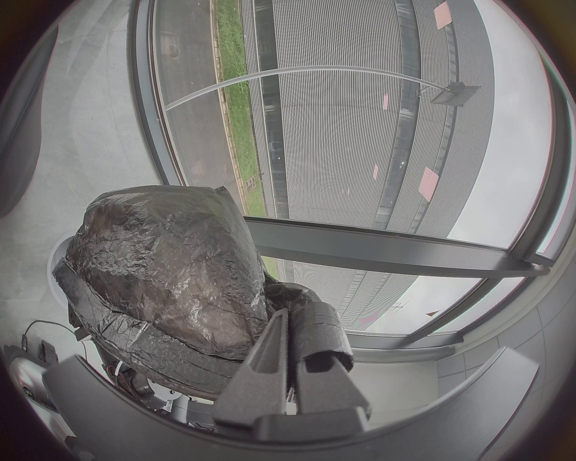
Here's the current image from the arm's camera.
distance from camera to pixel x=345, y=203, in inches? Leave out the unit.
24.6
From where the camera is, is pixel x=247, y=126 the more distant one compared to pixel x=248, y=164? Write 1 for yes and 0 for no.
0
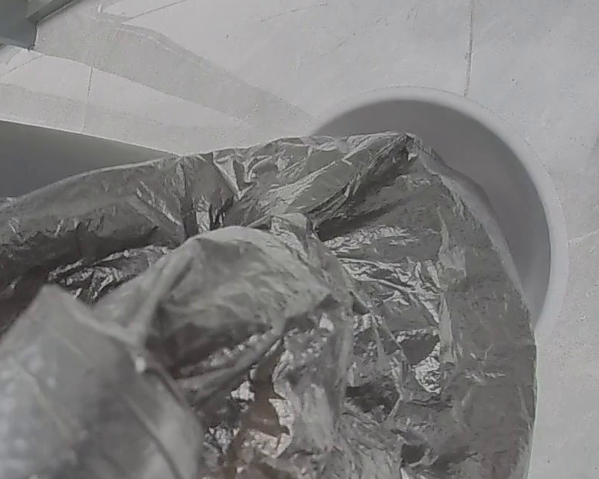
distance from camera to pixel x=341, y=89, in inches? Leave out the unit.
22.9
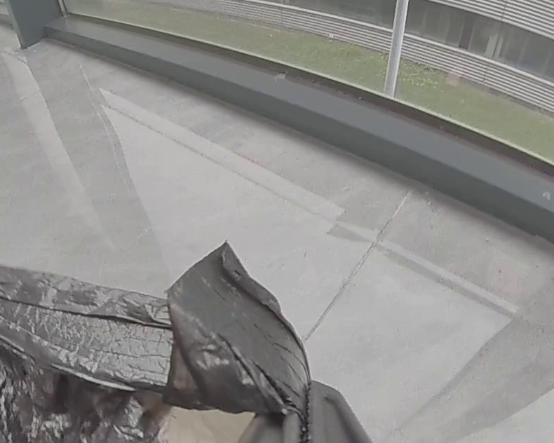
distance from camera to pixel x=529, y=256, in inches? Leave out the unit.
15.2
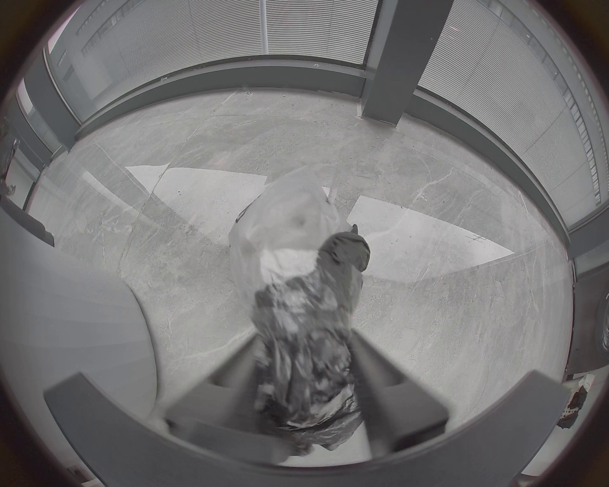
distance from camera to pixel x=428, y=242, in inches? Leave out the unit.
6.3
